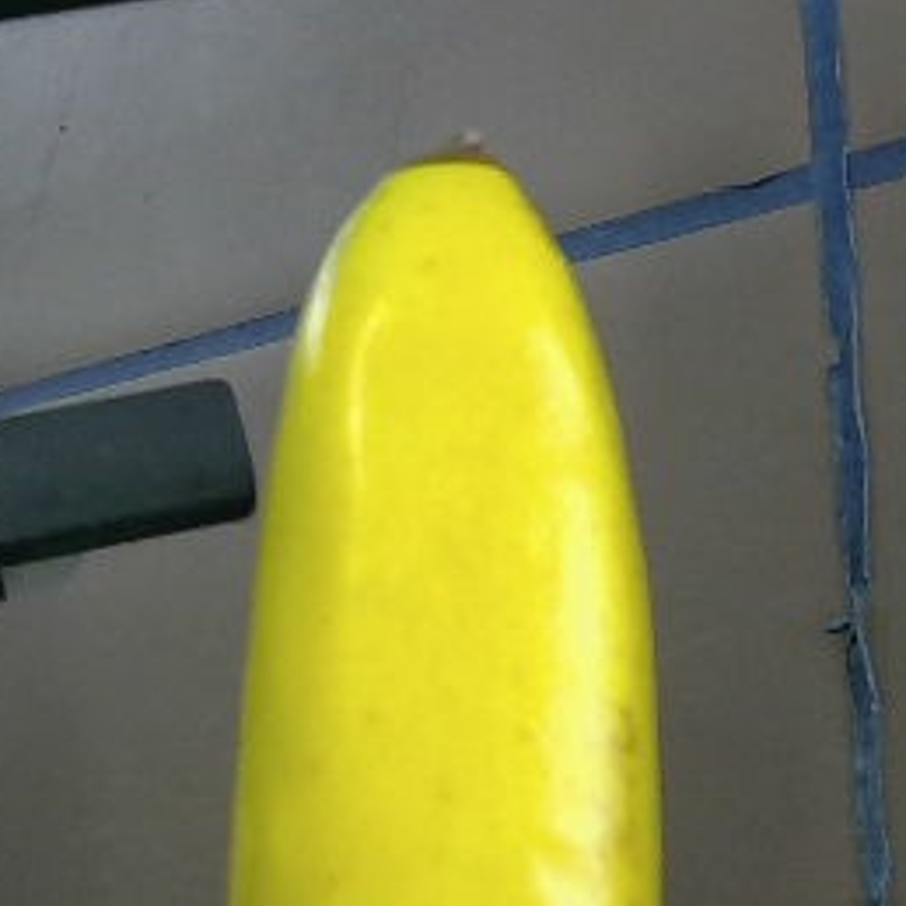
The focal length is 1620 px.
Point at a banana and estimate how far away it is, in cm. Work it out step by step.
Pixel: (442, 851)
Edge pixels: (250, 683), (652, 683)
Size in pixels = 652 - 250 = 402 px
Actual size ~ 3.2 cm
Depth = focal length * actual size / size in pixels = 1620 * 3.2 / 402 = 12.9 cm
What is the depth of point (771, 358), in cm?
40.4
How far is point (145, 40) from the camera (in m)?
0.626
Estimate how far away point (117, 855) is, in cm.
53.4
